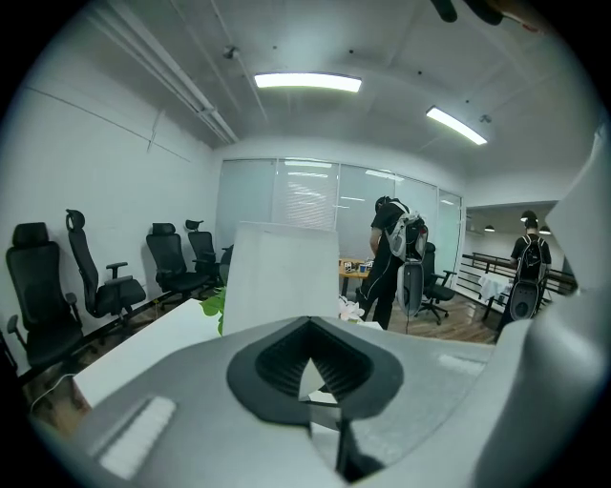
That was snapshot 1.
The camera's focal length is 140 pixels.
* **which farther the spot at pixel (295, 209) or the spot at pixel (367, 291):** spot at pixel (295, 209)
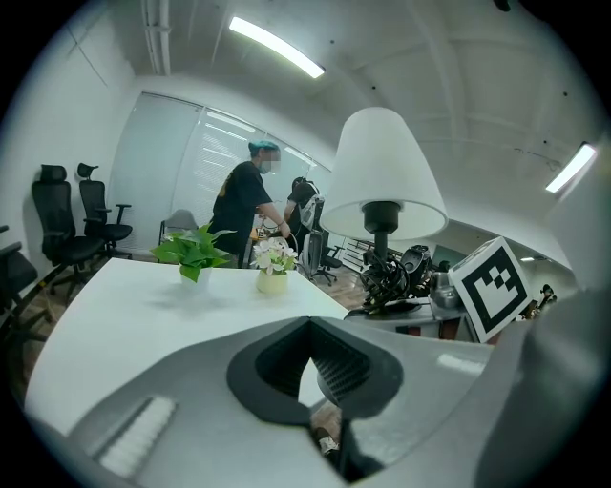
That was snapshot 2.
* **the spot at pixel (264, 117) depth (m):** 1.79
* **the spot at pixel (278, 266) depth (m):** 0.48
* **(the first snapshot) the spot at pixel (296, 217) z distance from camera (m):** 2.27
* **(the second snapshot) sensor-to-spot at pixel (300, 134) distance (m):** 2.23
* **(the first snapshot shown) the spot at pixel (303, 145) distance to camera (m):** 2.11
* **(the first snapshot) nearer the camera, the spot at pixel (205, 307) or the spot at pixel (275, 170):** spot at pixel (205, 307)
